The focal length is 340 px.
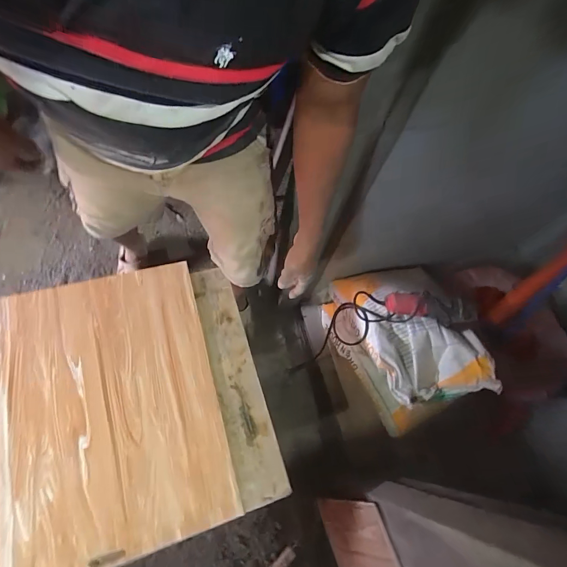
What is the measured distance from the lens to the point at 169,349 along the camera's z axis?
83.5 cm

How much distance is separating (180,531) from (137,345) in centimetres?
41.0

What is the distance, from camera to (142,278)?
915 mm

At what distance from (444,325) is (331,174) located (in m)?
0.804

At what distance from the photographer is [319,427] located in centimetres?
123.1

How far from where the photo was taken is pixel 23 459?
0.701m

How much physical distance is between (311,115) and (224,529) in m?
1.192

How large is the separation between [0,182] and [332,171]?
162.4 centimetres

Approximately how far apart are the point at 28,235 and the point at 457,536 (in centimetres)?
166.6

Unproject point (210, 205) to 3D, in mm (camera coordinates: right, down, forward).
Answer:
(-146, -156, 674)

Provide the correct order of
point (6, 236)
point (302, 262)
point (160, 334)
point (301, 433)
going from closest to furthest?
point (302, 262) < point (160, 334) < point (301, 433) < point (6, 236)

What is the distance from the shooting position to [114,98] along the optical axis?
0.324 metres

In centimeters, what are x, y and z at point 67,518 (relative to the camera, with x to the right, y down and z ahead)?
(-43.2, 47.0, 67.2)

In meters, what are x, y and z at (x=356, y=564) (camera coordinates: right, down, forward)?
(0.209, 0.802, 0.957)

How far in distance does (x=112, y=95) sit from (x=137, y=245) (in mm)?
1003

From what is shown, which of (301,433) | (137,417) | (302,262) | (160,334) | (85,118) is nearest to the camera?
(85,118)

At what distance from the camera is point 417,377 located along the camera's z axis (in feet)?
3.518

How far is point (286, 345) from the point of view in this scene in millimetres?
1310

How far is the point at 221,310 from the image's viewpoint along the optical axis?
91.4 cm

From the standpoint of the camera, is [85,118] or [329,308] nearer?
[85,118]

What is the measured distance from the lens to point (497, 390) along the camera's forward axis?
0.994 metres

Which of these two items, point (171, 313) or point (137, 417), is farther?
point (171, 313)

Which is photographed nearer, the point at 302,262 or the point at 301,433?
the point at 302,262
